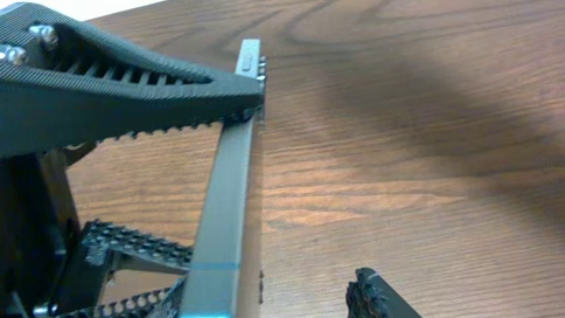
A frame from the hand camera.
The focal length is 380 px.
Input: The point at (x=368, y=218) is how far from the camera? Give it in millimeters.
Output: 402mm
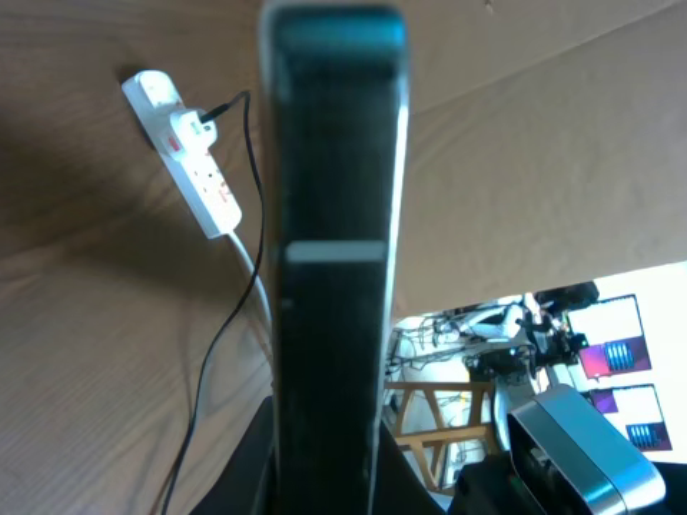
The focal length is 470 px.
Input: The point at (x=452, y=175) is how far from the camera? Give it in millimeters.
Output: 884mm
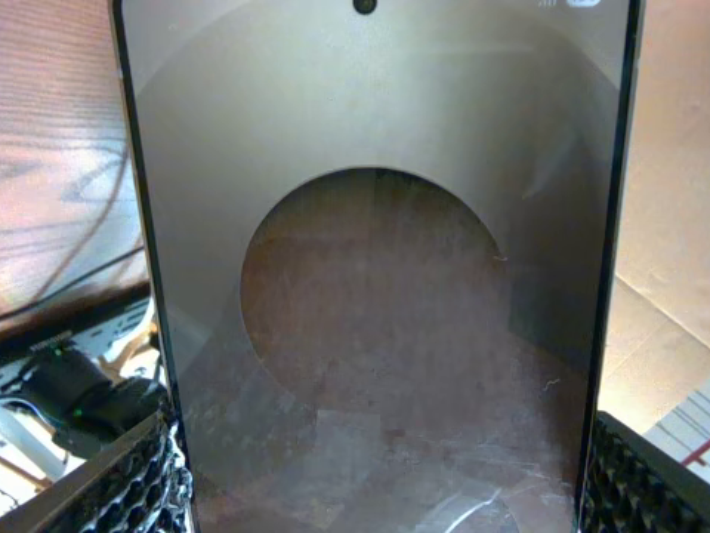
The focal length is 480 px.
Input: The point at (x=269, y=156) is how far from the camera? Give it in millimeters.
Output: 81mm
